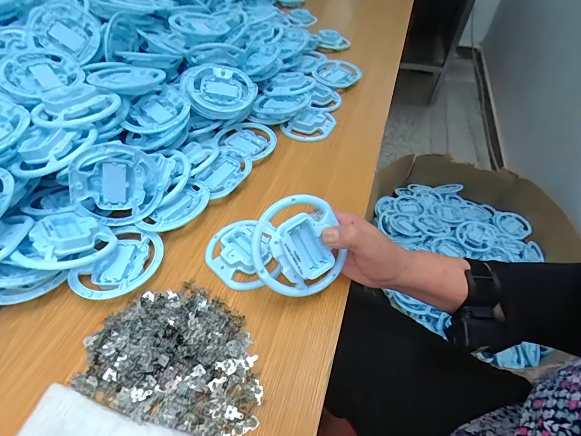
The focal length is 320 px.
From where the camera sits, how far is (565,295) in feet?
1.19

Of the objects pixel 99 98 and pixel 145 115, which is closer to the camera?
pixel 99 98

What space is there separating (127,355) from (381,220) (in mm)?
870

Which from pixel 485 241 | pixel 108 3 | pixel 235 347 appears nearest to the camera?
pixel 235 347

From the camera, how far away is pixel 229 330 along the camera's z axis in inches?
13.53

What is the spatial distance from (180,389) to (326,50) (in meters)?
0.75

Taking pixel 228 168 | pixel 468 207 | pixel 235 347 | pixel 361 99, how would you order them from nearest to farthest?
pixel 235 347
pixel 228 168
pixel 468 207
pixel 361 99

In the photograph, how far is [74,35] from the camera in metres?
0.51

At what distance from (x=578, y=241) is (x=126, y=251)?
1355 millimetres

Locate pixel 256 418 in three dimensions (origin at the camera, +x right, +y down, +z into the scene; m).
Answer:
(-0.032, 0.186, 0.298)

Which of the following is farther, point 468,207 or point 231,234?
point 468,207

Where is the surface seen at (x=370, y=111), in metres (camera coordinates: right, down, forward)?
(0.333, -0.441, 1.331)

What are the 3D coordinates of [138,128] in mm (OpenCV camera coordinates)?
(-220, -130, 464)

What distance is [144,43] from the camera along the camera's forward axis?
0.61 m

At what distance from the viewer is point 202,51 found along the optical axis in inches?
21.99

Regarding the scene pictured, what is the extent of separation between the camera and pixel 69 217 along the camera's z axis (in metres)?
0.39

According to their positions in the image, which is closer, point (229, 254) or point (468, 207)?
point (229, 254)

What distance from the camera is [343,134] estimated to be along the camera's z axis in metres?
1.42

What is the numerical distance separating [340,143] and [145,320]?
128.6cm

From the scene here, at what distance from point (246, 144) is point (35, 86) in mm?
310

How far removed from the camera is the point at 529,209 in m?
1.09

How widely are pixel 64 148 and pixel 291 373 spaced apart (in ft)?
1.19

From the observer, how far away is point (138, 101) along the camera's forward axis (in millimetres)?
493
